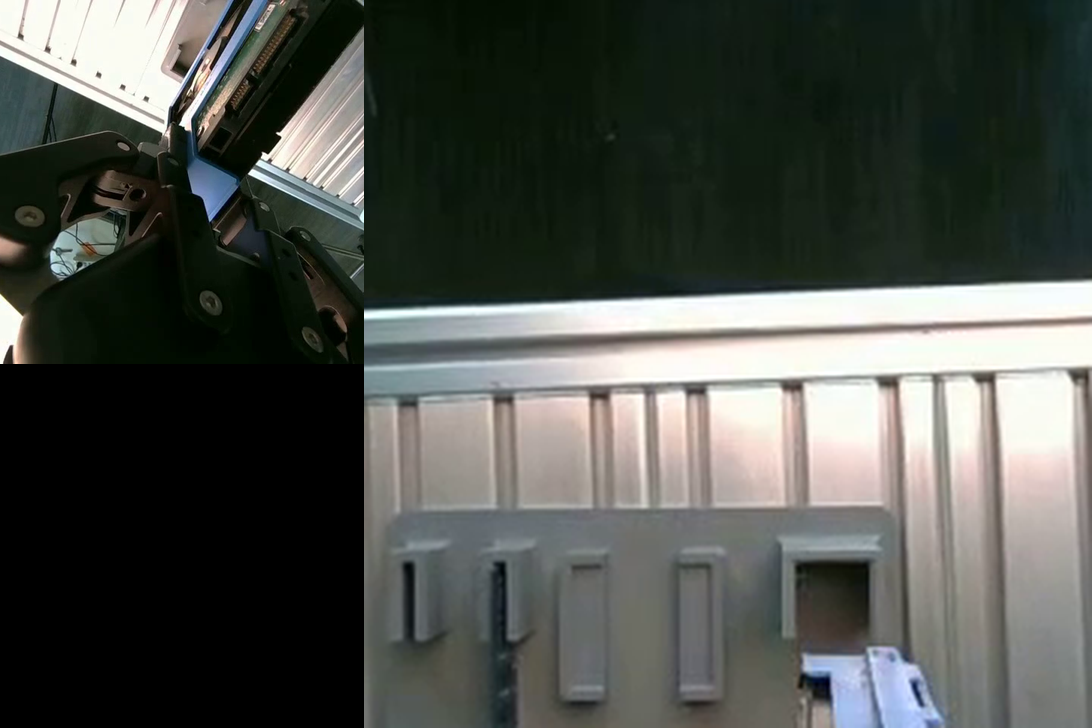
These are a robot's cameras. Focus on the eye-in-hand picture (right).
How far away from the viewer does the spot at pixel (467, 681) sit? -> Around 0.48m
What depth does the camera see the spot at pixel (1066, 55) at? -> Around 1.30m
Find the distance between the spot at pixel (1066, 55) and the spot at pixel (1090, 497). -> Around 0.94m
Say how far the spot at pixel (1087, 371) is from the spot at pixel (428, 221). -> Around 0.99m
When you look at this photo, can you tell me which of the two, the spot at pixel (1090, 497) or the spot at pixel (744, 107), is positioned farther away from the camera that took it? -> The spot at pixel (744, 107)
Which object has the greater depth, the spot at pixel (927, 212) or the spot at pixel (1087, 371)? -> The spot at pixel (927, 212)
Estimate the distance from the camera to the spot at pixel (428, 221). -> Around 1.34m
